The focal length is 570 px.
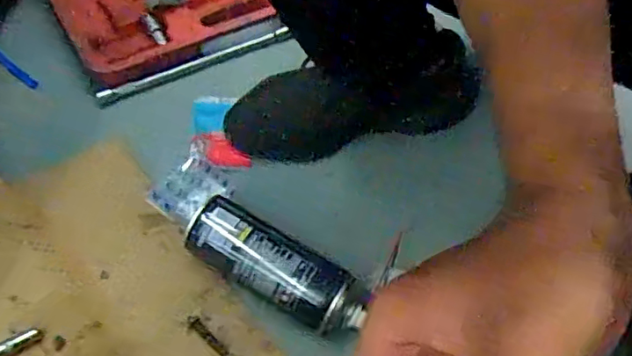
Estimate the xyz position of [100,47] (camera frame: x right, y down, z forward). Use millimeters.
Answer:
(-265, -161, 701)

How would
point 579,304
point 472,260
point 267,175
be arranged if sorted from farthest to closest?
point 267,175 > point 472,260 > point 579,304

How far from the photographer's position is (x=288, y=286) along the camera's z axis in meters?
0.514

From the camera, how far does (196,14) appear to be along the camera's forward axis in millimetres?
760

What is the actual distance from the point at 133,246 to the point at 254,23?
1.118ft

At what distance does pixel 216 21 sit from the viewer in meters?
0.760

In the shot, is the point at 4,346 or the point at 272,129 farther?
the point at 272,129

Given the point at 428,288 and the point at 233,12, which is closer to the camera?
the point at 428,288

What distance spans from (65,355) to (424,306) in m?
0.405

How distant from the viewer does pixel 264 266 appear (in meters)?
0.522

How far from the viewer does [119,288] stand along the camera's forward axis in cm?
55.4

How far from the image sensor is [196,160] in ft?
2.082

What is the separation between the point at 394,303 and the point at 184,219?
407mm

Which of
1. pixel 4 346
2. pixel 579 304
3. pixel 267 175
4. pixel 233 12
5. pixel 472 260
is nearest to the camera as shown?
pixel 579 304

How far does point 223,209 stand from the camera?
547 mm

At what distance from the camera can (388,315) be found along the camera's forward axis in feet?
0.768

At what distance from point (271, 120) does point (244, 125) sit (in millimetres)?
35

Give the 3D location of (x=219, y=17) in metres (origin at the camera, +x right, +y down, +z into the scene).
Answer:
(-0.130, -0.216, 0.764)

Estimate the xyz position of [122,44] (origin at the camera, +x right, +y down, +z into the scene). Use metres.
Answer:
(-0.242, -0.167, 0.714)

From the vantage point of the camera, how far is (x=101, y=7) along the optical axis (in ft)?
2.442

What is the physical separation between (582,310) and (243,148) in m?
0.471

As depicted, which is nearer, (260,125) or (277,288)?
(277,288)

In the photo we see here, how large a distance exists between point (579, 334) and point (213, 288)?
1.309ft
